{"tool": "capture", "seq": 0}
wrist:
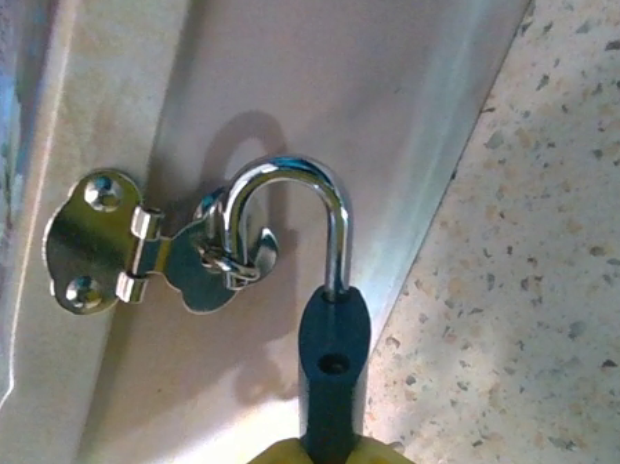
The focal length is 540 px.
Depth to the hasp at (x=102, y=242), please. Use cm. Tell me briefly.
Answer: 7.8cm from the camera.
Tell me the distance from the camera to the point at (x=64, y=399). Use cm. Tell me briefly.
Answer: 8.7cm or so.
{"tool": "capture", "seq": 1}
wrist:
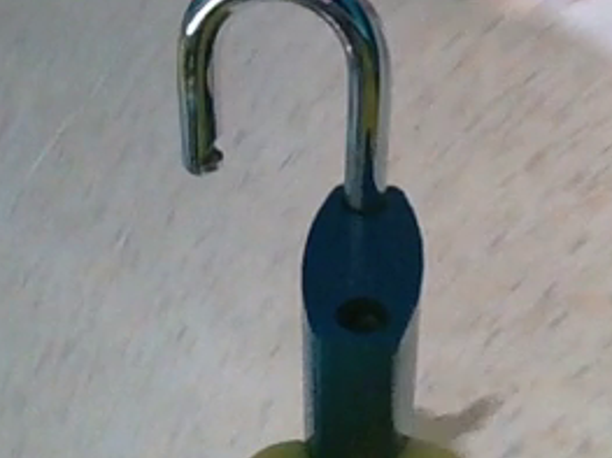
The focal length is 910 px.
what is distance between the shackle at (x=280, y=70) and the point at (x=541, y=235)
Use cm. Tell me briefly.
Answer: Best guess: 11.3cm.
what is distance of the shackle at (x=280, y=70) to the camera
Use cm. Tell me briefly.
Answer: It's 31.2cm away.
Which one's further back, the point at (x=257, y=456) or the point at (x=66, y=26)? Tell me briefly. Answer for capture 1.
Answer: The point at (x=66, y=26) is farther.
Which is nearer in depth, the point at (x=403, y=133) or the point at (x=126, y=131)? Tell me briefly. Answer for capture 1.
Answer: The point at (x=403, y=133), by the look of it.
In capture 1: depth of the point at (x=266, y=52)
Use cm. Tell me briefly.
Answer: Its depth is about 31.7cm.
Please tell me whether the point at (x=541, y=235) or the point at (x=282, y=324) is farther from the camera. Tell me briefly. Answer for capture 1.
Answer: Looks like the point at (x=282, y=324).
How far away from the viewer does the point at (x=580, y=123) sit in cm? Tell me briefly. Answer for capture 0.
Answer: Depth: 10.3cm.
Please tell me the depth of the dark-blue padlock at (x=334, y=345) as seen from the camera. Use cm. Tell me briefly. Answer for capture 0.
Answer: It's roughly 8.6cm from the lens.
